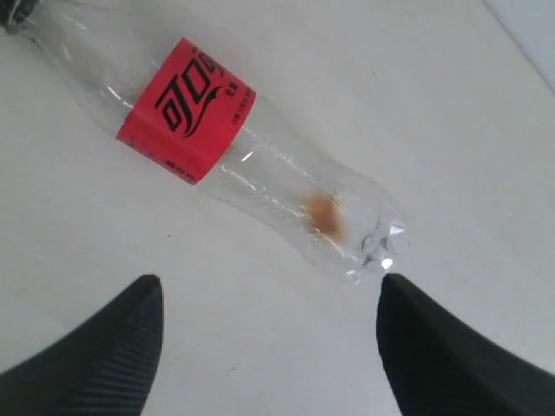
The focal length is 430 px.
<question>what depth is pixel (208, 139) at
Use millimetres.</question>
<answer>~198 mm</answer>
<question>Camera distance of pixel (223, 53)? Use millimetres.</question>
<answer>~255 mm</answer>
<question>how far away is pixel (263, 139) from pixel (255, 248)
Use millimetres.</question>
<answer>~70 mm</answer>
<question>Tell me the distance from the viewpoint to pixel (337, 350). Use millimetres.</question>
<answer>~303 mm</answer>
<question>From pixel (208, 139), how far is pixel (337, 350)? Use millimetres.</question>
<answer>~188 mm</answer>
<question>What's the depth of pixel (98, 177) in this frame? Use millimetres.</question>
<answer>~242 mm</answer>
